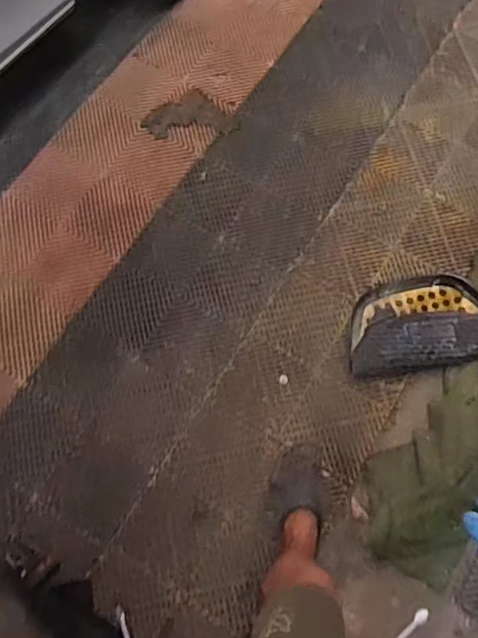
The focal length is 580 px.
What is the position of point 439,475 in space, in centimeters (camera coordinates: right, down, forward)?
(44.4, 34.7, 128.9)

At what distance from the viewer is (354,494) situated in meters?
1.348

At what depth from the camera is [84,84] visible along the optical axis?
1875 millimetres

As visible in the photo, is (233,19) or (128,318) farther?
(233,19)

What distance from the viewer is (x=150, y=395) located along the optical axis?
142.5 centimetres

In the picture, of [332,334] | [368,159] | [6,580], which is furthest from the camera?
[368,159]

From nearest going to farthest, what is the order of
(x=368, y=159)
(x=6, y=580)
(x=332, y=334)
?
(x=6, y=580), (x=332, y=334), (x=368, y=159)

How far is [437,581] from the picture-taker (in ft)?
4.155

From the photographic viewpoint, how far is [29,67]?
169.9cm

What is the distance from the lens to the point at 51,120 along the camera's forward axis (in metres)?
1.844

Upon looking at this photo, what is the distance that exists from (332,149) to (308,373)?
0.683 metres

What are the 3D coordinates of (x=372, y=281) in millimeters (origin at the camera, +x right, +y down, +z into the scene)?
(355, -98, 1545)

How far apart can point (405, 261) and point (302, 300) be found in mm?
302

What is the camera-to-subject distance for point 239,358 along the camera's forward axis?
1.474m

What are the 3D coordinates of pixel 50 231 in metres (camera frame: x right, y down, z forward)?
(-0.529, -0.246, 1.615)

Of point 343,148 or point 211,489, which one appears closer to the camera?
point 211,489

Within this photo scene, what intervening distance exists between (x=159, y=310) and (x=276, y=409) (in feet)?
1.313

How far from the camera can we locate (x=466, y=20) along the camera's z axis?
191.0 cm

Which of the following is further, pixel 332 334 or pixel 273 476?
pixel 332 334

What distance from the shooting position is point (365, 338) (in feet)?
4.813

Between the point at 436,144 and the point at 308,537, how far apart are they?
46.33 inches

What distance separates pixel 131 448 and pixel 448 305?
877 mm

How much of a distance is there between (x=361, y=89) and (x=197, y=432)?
3.804 feet
